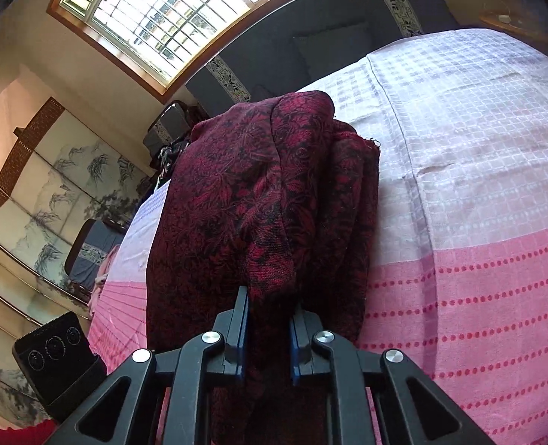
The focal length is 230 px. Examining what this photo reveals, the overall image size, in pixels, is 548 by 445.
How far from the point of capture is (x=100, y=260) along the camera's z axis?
1.29 metres

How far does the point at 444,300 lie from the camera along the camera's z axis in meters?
0.10

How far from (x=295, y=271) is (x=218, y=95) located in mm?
1399

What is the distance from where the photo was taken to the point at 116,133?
5.223ft

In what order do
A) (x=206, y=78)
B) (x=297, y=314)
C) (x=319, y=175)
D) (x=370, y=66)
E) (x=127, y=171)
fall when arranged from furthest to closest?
(x=127, y=171), (x=206, y=78), (x=370, y=66), (x=319, y=175), (x=297, y=314)

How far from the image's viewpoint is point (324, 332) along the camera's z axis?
3.13 inches

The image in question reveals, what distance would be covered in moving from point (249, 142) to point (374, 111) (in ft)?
0.61

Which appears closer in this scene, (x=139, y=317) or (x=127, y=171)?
(x=139, y=317)

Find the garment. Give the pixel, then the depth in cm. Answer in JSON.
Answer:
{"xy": [261, 197], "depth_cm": 12.1}

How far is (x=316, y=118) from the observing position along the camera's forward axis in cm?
12.7

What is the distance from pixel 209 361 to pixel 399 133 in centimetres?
23.9

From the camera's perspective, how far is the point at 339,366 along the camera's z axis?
0.200ft

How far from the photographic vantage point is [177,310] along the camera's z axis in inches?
5.82

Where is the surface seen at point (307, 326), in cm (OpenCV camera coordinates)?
(1.4, 4.2, 8.6)

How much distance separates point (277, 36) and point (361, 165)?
1140 mm

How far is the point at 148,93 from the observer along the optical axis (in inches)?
54.22

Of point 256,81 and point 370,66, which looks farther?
point 256,81

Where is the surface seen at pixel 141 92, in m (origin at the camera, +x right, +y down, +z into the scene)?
(-1.015, -1.030, 1.358)

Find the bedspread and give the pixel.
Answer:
[475,279]
